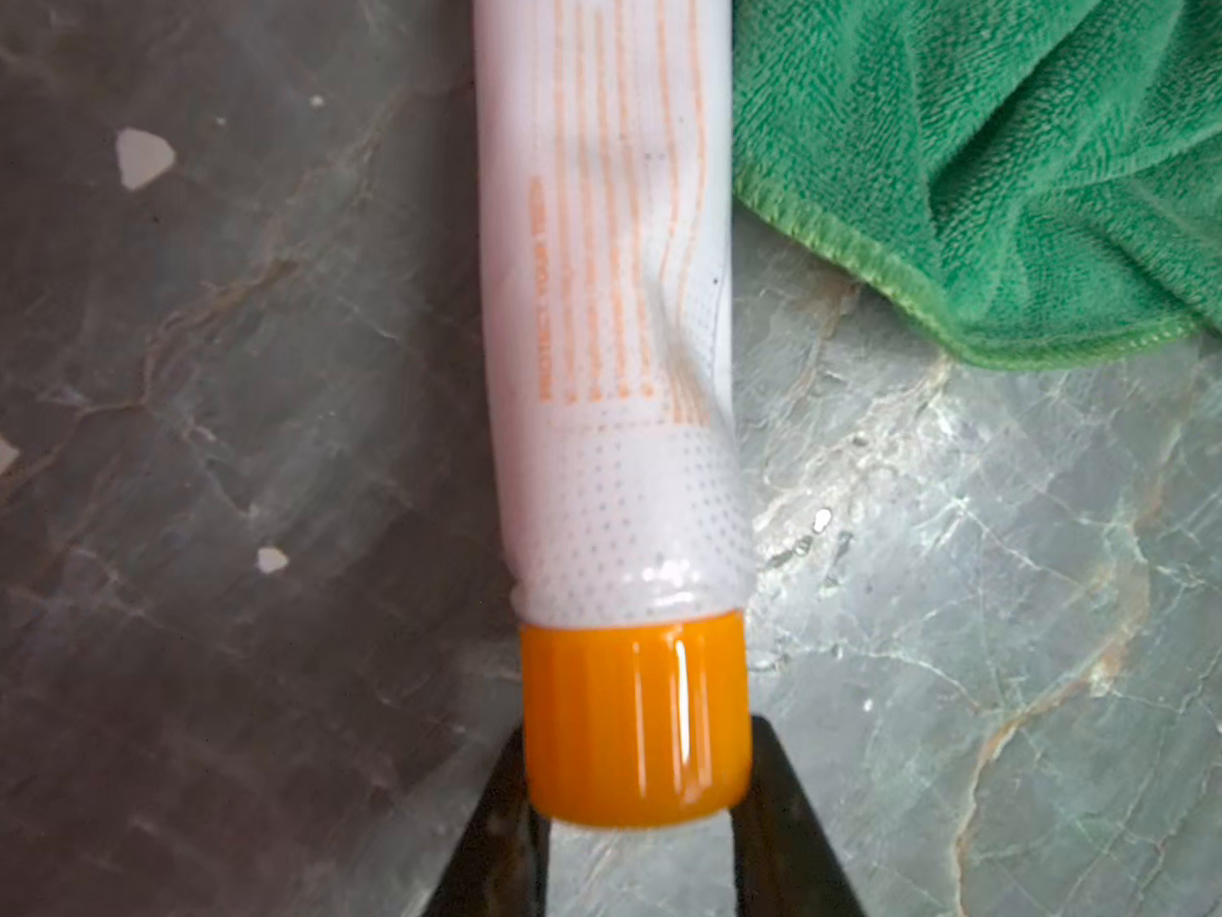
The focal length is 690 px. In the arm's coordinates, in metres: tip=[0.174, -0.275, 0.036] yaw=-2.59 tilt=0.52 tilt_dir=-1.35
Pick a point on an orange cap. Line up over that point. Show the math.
Orange cap: pixel (635, 700)
Going straight down, the gripper lands at: (612, 673)
Gap right in the picture ≈ -0.004 m
Gap up in the picture ≈ 0.015 m, ignoring height (the point only appears below the landing spot because of the viewpoint)
Picture right, in the arm's axes = (cos(yaw), sin(yaw)) = (cos(-2.59), sin(-2.59)) = (-0.852, -0.524)
Picture up, in the arm's axes = (-sin(yaw), cos(yaw)) = (0.524, -0.852)
Move = gap right × picture right + gap up × picture up = -0.004 × (-0.852, -0.524) + 0.015 × (0.524, -0.852) = (0.011, -0.011) m
New position = tip + move = (0.174, -0.275) + (0.011, -0.011) = (0.185, -0.286) m
Distance to move = √(0.011² + (-0.011)²) = 0.016 m
Already lined up (within 0.02 m)? 0.016 < 0.02, so yes
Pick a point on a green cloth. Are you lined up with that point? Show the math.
Green cloth: pixel (1152, 15)
Going straight down, the gripper lands at: (612, 673)
Gap right in the picture ≈ 0.091 m
Gap up in the picture ≈ 0.106 m
Picture right, in the arm's axes = (cos(yaw), sin(yaw)) = (cos(-2.59), sin(-2.59)) = (-0.852, -0.524)
Picture up, in the arm's axes = (-sin(yaw), cos(yaw)) = (0.524, -0.852)
Move = gap right × picture right + gap up × picture up = 0.091 × (-0.852, -0.524) + 0.106 × (0.524, -0.852) = (-0.022, -0.138) m
New position = tip + move = (0.174, -0.275) + (-0.022, -0.138) = (0.152, -0.413) m
Distance to move = √((-0.022)² + (-0.138)²) = 0.140 m
Lined up (within 0.02 m)? 0.140 ≥ 0.02, so no
